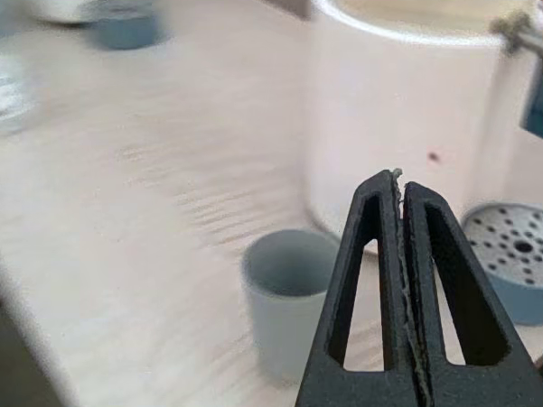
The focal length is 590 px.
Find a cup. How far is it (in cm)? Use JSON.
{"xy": [289, 258], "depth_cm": 47.5}
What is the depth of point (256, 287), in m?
0.425
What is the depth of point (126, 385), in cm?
48.3
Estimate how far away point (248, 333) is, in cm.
53.6
